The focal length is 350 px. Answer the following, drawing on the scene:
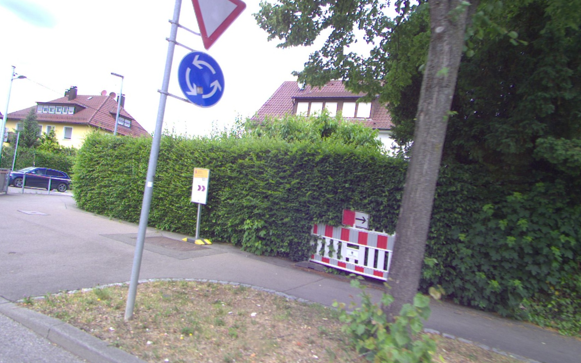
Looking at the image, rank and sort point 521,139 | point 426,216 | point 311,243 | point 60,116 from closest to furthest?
point 426,216 < point 521,139 < point 311,243 < point 60,116

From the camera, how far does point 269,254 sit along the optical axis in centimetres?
838

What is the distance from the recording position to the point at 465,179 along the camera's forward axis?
638 cm

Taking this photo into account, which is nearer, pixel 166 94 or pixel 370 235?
pixel 166 94

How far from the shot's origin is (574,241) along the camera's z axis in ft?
17.5

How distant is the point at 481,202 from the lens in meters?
6.16

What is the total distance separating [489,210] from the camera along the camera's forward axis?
581 centimetres

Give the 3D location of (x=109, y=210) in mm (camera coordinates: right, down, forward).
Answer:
(-6052, 934, 11691)

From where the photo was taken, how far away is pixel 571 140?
17.4 feet

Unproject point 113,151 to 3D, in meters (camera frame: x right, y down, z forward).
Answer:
(-5.80, -0.94, 11.58)

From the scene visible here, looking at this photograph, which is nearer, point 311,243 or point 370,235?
point 370,235

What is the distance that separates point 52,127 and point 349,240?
3712 cm

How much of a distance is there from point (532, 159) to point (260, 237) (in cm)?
577

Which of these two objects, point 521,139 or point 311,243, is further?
point 311,243

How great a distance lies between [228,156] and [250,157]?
815mm

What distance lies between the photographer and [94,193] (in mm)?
11850

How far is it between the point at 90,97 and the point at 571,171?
2059 inches

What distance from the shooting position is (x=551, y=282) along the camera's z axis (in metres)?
5.71

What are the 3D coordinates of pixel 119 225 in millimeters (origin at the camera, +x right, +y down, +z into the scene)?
(-4920, 1210, 10082)

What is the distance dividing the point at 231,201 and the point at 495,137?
18.6 ft

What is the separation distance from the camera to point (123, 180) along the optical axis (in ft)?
35.1

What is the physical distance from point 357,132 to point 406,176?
863 centimetres

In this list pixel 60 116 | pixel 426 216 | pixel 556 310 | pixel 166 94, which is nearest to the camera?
pixel 426 216
